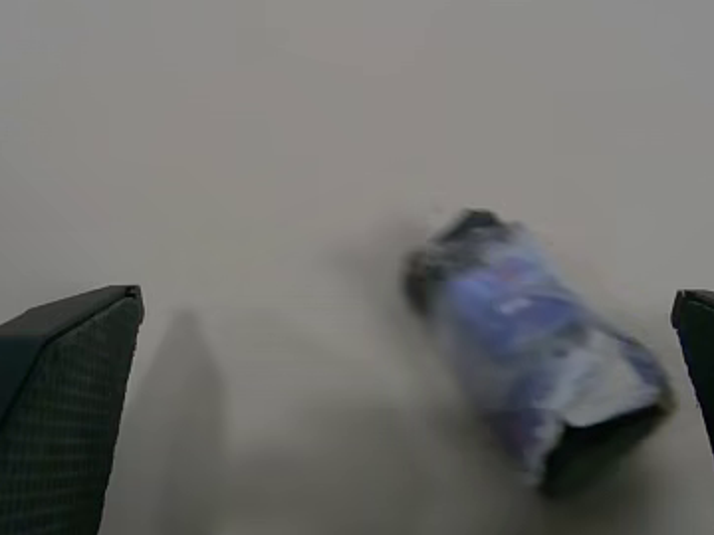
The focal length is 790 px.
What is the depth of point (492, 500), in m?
0.100
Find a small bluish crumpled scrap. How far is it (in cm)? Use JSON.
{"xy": [532, 349], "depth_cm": 9.2}
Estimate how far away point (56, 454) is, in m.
0.073
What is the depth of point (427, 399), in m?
0.107
